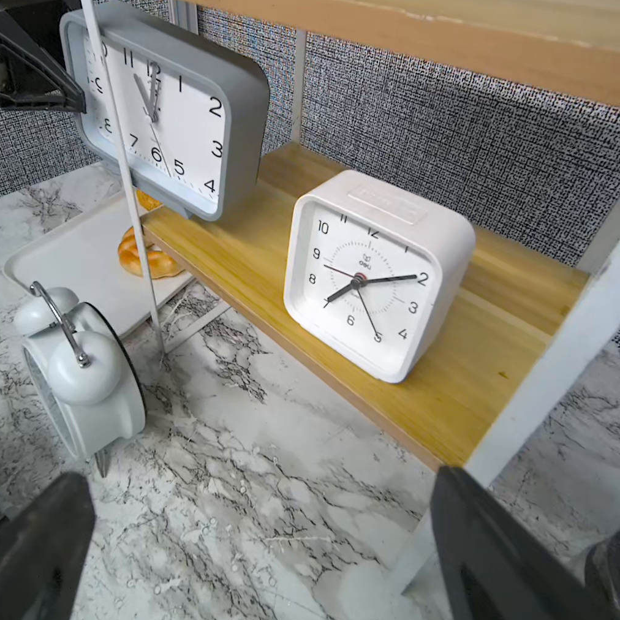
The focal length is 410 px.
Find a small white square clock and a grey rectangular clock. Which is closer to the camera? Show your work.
Small white square clock: at (381, 249), depth ≈ 21.2 cm
Grey rectangular clock: at (189, 88), depth ≈ 25.5 cm
Comparison: 21.2 < 25.5
Answer: small white square clock
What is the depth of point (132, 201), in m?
0.330
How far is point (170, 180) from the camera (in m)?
0.310
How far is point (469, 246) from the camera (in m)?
0.202
